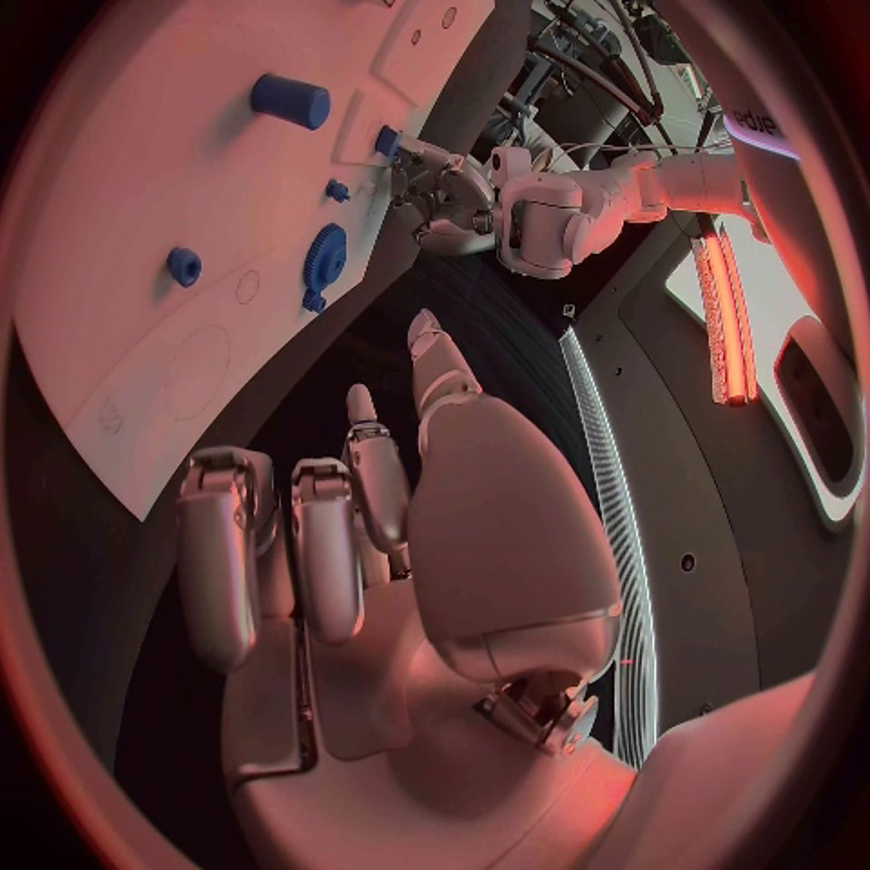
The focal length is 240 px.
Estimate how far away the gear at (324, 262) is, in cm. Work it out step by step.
Real size ≈ 7.8 cm
Edges: (306, 308), (339, 227)
Size in pixels = sqrt((339 - 306)^2 + (308 - 227)^2) = 87 px
Distance from the camera = focal length * real size / size in pixels = 240 * 7.8 / 87 = 21.5 cm
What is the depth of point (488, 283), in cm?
200.6
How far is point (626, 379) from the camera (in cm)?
162.4
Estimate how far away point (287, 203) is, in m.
0.13
